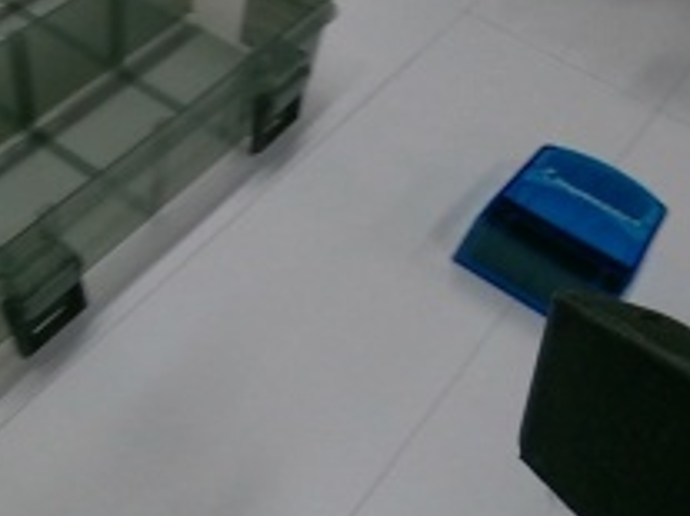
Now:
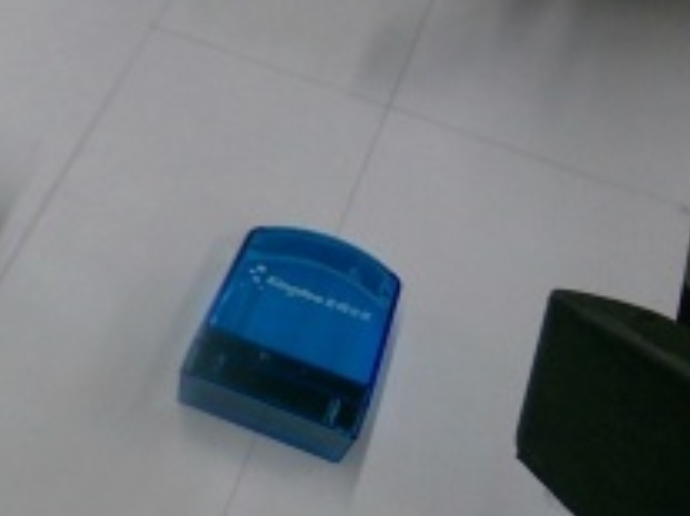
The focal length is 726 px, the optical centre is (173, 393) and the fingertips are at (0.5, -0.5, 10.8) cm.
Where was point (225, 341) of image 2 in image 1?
[514, 208]
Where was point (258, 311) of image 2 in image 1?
[542, 198]
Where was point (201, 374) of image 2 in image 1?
[491, 225]
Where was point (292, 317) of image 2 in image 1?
[570, 209]
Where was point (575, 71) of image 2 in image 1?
out of view
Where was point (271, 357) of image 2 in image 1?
[551, 229]
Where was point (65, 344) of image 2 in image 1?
[364, 198]
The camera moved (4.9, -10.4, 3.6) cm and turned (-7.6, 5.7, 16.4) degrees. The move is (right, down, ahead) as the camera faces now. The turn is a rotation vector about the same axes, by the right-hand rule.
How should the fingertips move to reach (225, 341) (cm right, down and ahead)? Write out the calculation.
Match in image 1: (514, 208)
Lens distortion: small
With the camera's turn undone = (514, 208) rotated by (7.6, -5.7, -16.4) degrees = (366, 30)
Disparity in y = 30 - 341 = -311 px
Pixels from centre = 30 - 393 = -363 px
Depth = (focal length · move down - pixels from centre · move ahead) / disparity = (726 · (-10.4) - (-363) · 3.6) / (-311) = (-7550.4 - (-1306.8)) / (-311) = -6243.6 / (-311) = 20.1 cm
Right of the camera = (x - centre x) · depth / focal length = (225 - 173) · 20.1 / 726 = 1.4 cm
Down from the camera = (y - centre y) · depth / focal length = (341 - 393) · 20.1 / 726 = -1.4 cm
From the fingertips = (right, down, depth) - fingertips = (1.4, -1.4, 20.1) - (0.5, -0.5, 10.8) = (0.9, -0.9, 9.3) cm
If I closed now, would that point be between the fingertips? no
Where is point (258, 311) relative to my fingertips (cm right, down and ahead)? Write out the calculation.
Match in image 1: (542, 198)
Lens distortion: small
With the camera's turn undone = (542, 198) rotated by (7.6, -5.7, -16.4) degrees = (390, 13)
Disparity in y = 13 - 311 = -298 px
Pixels from centre = 13 - 393 = -380 px
Depth = (focal length · move down - pixels from centre · move ahead) / disparity = (726 · (-10.4) - (-380) · 3.6) / (-298) = (-7550.4 - (-1368)) / (-298) = -6182.4 / (-298) = 20.7 cm
Right of the camera = (x - centre x) · depth / focal length = (258 - 173) · 20.7 / 726 = 2.4 cm
Down from the camera = (y - centre y) · depth / focal length = (311 - 393) · 20.7 / 726 = -2.3 cm
From the fingertips = (right, down, depth) - fingertips = (2.4, -2.3, 20.7) - (0.5, -0.5, 10.8) = (1.9, -1.8, 9.9) cm
If I closed now, would that point be between the fingertips? no
